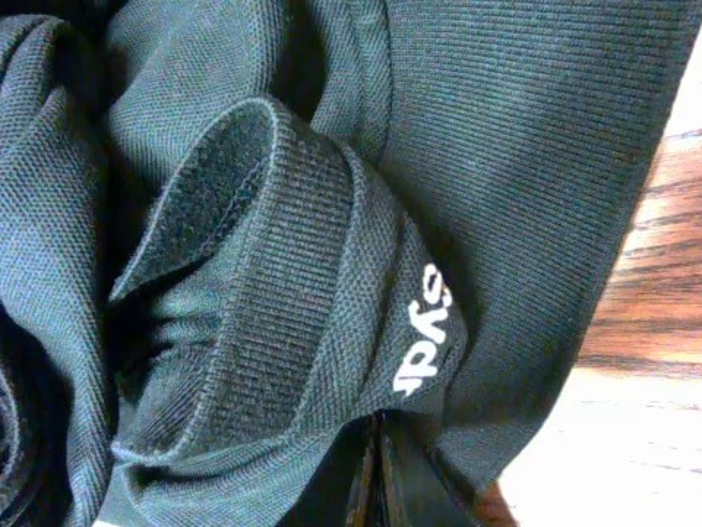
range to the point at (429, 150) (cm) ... 9.7
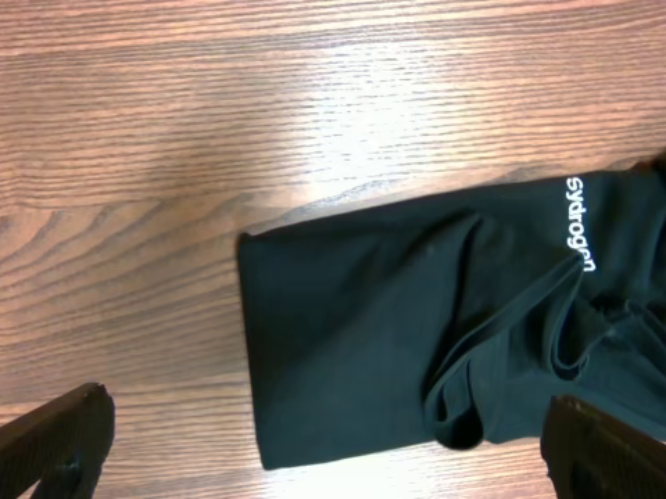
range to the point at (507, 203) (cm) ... 28.6
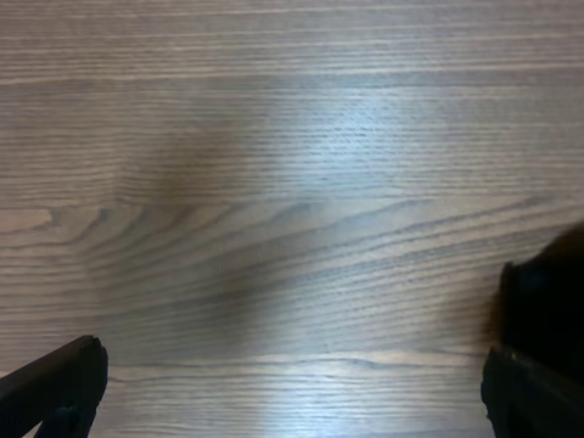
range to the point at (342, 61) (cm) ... 28.1
